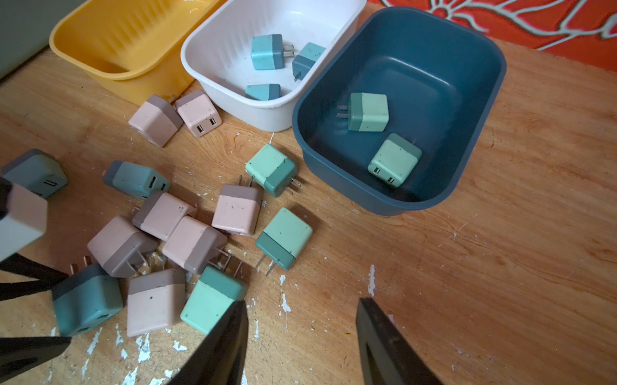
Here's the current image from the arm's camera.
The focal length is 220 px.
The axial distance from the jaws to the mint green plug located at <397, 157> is 17 cm.
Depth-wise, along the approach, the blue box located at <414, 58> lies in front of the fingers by 30 cm.
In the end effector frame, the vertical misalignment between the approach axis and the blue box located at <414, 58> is 10 cm up.
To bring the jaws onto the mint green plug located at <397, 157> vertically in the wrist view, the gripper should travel 1 cm up.
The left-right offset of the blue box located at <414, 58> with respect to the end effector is 16 cm right.
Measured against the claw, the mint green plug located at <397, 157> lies right.
